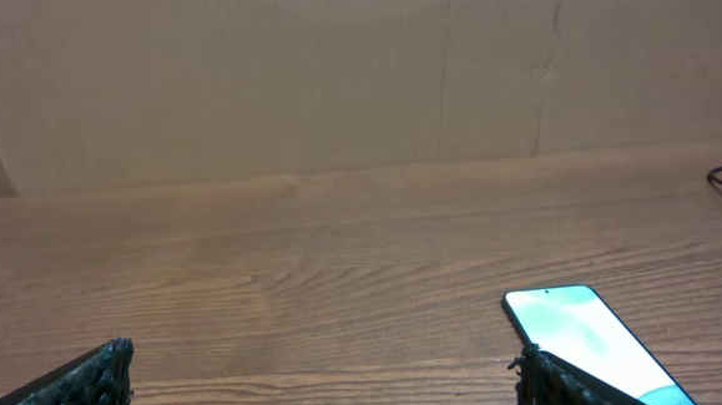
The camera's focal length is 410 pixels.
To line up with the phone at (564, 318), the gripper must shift right.
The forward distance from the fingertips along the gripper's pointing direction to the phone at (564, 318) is eighteen centimetres.
